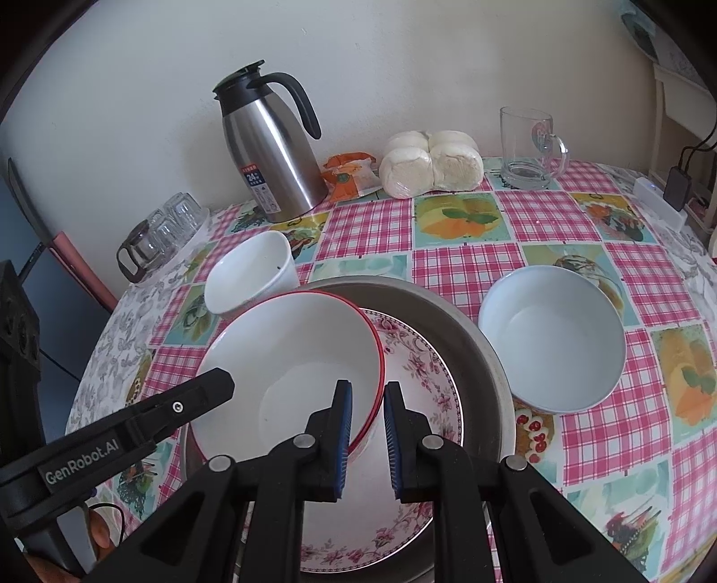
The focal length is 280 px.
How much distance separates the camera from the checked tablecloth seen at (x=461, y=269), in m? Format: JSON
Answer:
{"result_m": 0.271}
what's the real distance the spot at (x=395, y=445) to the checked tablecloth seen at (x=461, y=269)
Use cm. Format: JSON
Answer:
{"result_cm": 22.7}
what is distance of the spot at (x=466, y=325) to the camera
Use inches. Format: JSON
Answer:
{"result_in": 6.4}
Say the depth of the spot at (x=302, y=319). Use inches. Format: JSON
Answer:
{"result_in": 6.8}
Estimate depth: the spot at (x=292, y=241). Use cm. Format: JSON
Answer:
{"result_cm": 38.7}
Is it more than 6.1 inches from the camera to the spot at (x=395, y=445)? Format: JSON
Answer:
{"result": false}
